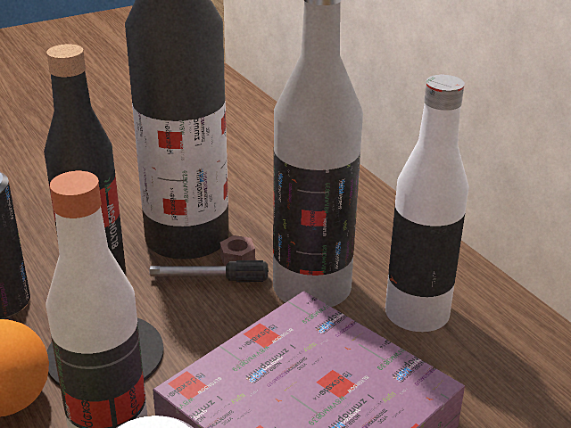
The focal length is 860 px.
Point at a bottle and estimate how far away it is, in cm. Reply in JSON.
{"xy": [429, 215], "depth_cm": 70.9}
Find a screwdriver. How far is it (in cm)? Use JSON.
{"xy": [227, 271], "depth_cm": 82.4}
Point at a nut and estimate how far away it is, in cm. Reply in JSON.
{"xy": [236, 249], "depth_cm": 87.3}
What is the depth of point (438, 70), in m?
1.113
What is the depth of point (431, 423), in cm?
63.5
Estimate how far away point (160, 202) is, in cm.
83.4
